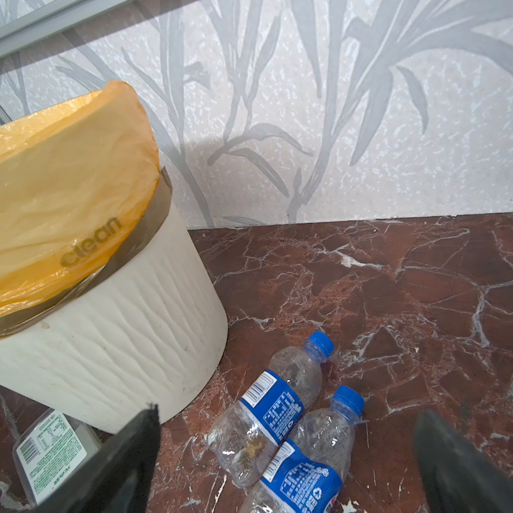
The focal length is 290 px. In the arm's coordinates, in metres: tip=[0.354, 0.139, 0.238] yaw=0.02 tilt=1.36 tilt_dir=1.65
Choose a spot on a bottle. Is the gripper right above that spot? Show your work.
Bottle: pixel (246, 435)
Spot straight below the gripper: below the image
Gap right in the image ≈ -0.079 m
Gap up in the image ≈ 0.069 m
Image right, in the arm's axes = (cos(yaw), sin(yaw)) = (cos(0.02), sin(0.02)) = (1.000, 0.020)
Image up, in the arm's axes = (-sin(yaw), cos(yaw)) = (-0.020, 1.000)
Move = gap right × image right + gap up × image up = -0.079 × (1.000, 0.020) + 0.069 × (-0.020, 1.000) = (-0.080, 0.067) m
Target = tip + move = (0.354, 0.139) + (-0.080, 0.067) = (0.274, 0.206) m
Distance to move = √((-0.080)² + 0.067²) = 0.104 m
Lined up (within 0.02 m)? 0.104 ≥ 0.02, so no
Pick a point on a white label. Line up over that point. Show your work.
White label: pixel (52, 451)
Spot straight below the gripper: below the image
Gap right in the image ≈ -0.313 m
Gap up in the image ≈ 0.084 m
Image right, in the arm's axes = (cos(yaw), sin(yaw)) = (cos(0.02), sin(0.02)) = (1.000, 0.020)
Image up, in the arm's axes = (-sin(yaw), cos(yaw)) = (-0.020, 1.000)
Move = gap right × image right + gap up × image up = -0.313 × (1.000, 0.020) + 0.084 × (-0.020, 1.000) = (-0.315, 0.078) m
Target = tip + move = (0.354, 0.139) + (-0.315, 0.078) = (0.039, 0.217) m
Distance to move = √((-0.315)² + 0.078²) = 0.325 m
Already lined up (within 0.02 m)? 0.325 ≥ 0.02, so no
